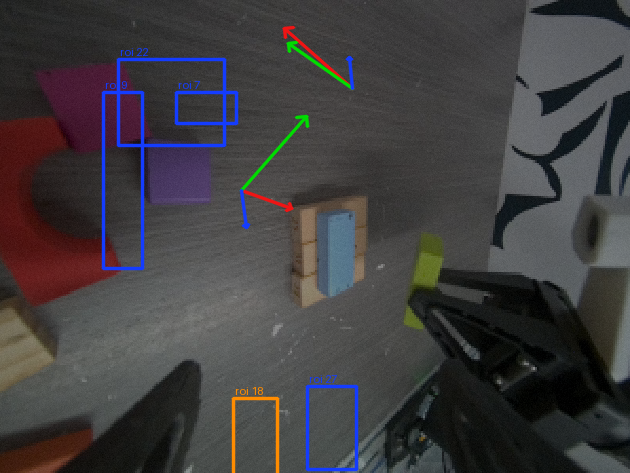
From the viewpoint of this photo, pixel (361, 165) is 246 millimetres away.
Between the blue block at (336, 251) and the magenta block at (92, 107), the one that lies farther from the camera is the blue block.
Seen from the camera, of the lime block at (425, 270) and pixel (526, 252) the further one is pixel (526, 252).
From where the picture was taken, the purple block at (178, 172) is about 133 millimetres away.
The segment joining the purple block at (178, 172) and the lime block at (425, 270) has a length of 159 millimetres.
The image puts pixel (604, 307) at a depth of 148 millimetres.
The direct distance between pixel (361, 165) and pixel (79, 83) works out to 199 millimetres.
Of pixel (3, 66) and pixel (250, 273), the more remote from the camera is pixel (250, 273).
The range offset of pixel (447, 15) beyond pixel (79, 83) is 188 millimetres.
